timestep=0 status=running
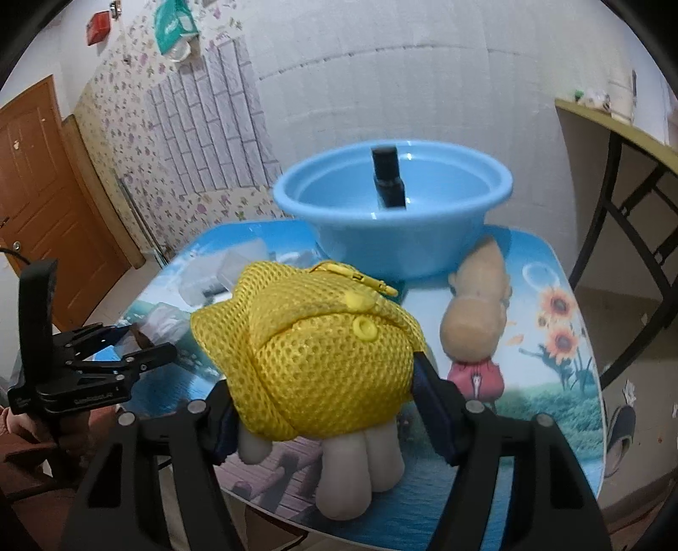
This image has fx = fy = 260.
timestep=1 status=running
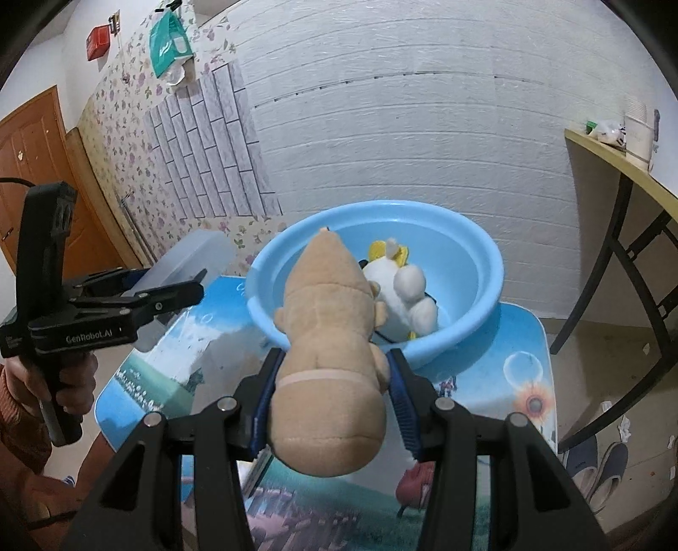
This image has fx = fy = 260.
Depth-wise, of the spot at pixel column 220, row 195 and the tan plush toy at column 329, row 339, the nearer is the tan plush toy at column 329, row 339.
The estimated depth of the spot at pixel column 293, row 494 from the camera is sixteen centimetres.
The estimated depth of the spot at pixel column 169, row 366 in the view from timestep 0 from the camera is twenty-two centimetres.
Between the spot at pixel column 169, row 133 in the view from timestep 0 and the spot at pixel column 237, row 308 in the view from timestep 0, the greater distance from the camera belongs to the spot at pixel column 169, row 133 in the view from timestep 0.
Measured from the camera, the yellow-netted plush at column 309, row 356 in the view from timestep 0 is nine centimetres away.
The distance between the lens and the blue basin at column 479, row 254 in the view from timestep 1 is twenty-four centimetres.
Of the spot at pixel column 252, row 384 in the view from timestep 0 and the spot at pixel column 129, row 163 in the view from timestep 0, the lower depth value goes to the spot at pixel column 252, row 384 in the view from timestep 0.
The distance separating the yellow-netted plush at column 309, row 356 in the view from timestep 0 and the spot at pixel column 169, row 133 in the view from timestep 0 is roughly one hundred twenty-six centimetres.
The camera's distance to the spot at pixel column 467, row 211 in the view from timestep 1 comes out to sixty-four centimetres.
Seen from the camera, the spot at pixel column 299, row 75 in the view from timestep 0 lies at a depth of fifty-seven centimetres.
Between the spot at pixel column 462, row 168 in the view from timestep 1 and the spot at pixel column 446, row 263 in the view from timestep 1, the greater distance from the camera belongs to the spot at pixel column 462, row 168 in the view from timestep 1.
